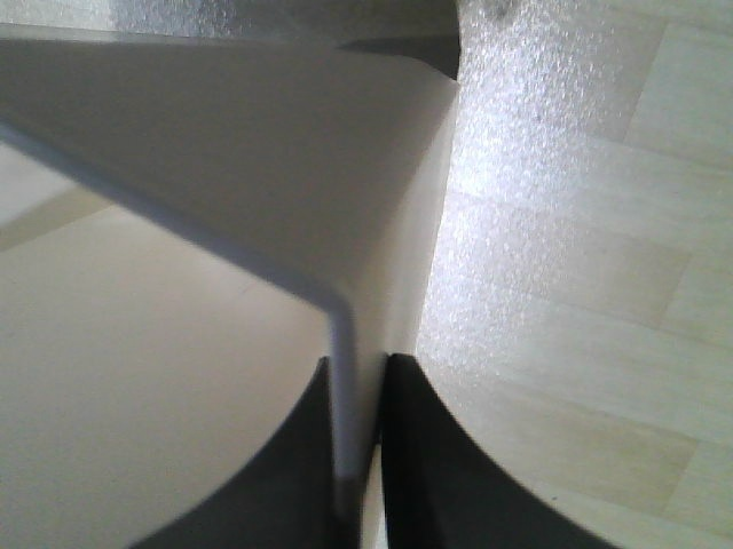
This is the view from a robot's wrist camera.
the spot at pixel (648, 323) depth (from camera): 67 cm.
the spot at pixel (372, 156) depth (from camera): 9 cm.
the spot at pixel (128, 25) depth (from camera): 67 cm.
the spot at pixel (335, 530) depth (from camera): 6 cm.
the spot at pixel (656, 193) depth (from camera): 63 cm.
